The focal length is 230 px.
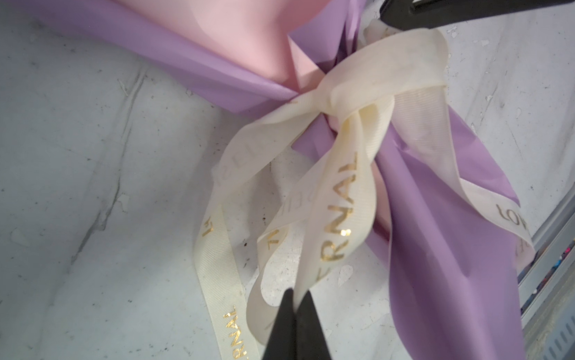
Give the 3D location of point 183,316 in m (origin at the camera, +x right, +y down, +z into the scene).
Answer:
(-0.070, 0.086, 0.165)

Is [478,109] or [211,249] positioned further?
[478,109]

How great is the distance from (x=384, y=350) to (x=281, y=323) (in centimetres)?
17.7

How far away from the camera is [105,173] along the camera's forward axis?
0.490 ft

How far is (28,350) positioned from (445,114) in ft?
0.851

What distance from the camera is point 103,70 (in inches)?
5.71

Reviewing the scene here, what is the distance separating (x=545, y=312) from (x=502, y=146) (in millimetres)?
186

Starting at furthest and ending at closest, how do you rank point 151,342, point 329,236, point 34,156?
point 151,342, point 34,156, point 329,236

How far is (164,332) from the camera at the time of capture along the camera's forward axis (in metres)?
0.163

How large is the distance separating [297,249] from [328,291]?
0.043 meters

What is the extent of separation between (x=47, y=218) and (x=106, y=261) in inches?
1.56

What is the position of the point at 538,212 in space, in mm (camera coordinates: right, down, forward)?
(262, 31, 231)

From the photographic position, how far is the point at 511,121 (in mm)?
215

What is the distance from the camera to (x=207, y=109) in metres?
0.158

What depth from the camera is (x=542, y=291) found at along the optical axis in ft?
0.807

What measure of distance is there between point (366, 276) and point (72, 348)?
203 mm

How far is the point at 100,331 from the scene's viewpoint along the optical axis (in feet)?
0.509

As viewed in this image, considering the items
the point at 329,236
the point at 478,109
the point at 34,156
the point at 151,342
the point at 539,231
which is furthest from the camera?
the point at 539,231

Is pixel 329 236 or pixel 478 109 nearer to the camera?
pixel 329 236

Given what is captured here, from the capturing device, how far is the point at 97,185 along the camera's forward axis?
14.9 centimetres

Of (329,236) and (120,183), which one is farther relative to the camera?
(120,183)

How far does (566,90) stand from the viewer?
0.751 feet

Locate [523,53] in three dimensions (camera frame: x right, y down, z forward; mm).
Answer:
(231, -116, 213)
